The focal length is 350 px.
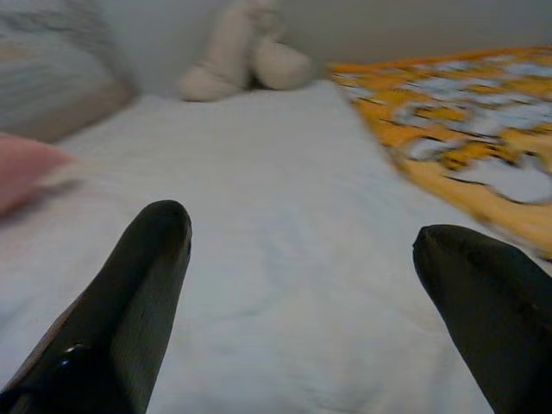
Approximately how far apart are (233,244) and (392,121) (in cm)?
47.0

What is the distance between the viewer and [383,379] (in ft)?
0.904

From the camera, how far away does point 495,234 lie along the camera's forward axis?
371mm

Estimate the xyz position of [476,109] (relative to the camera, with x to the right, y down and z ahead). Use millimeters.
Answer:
(414, -196, 717)

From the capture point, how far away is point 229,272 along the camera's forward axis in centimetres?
37.7

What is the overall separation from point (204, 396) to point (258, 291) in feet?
0.340

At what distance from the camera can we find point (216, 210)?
19.48 inches

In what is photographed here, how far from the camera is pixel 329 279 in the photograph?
0.353 m

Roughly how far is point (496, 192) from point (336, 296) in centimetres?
24.5

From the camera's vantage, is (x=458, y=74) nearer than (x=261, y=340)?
No

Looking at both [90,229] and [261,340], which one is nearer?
[261,340]

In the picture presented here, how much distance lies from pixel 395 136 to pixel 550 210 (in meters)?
0.304

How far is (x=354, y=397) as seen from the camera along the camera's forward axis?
0.889ft

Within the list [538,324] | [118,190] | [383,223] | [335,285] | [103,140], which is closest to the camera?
[538,324]

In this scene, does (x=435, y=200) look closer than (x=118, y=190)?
Yes

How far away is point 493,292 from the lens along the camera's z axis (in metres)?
0.070

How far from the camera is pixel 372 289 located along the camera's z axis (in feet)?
1.098

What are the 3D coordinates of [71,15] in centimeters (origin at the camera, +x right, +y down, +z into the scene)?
(-64.5, -60.2, 111.5)

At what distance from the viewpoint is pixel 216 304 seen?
0.341 m

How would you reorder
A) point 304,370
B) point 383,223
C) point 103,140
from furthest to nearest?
point 103,140 → point 383,223 → point 304,370

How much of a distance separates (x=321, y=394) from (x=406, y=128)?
53.5 centimetres

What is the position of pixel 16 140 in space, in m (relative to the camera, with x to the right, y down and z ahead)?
(-0.390, -0.099, 0.532)

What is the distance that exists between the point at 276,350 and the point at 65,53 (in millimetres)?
1099
